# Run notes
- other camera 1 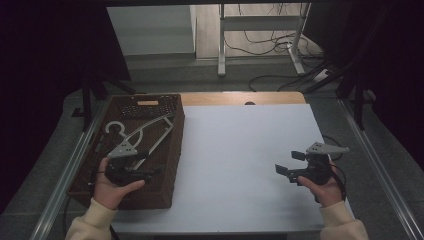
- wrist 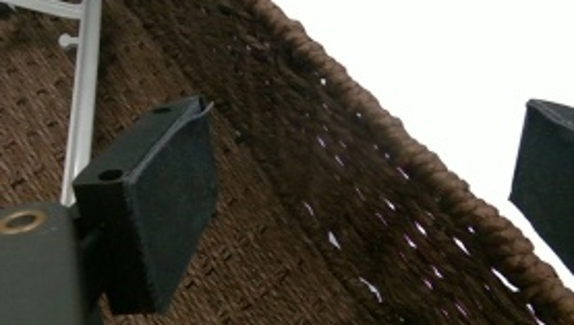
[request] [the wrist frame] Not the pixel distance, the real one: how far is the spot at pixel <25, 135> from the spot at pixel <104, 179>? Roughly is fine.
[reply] about 22 centimetres
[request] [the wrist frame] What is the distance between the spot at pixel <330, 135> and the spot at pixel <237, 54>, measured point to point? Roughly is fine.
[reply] about 7 centimetres
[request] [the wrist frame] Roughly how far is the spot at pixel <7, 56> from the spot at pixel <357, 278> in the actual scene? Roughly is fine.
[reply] about 25 centimetres
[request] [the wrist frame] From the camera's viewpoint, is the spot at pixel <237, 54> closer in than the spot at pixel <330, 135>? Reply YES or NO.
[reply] NO
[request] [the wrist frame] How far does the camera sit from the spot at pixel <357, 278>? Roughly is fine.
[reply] about 22 centimetres
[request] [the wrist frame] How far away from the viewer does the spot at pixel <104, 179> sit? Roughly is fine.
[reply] about 8 centimetres
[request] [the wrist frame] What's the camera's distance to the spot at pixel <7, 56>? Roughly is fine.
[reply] about 30 centimetres
